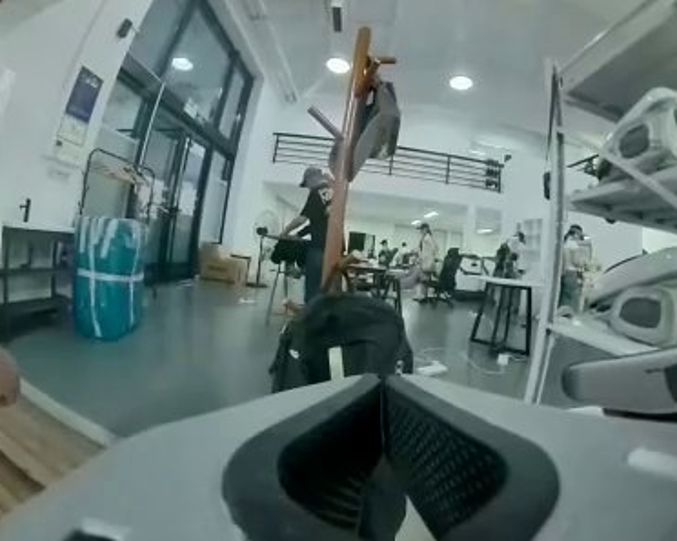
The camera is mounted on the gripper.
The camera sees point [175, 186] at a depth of 386 cm.
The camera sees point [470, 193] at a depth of 520 cm.
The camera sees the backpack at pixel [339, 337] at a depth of 49 cm.
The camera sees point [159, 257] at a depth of 379 cm.
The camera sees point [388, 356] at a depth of 48 cm.
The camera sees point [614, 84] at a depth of 52 cm.
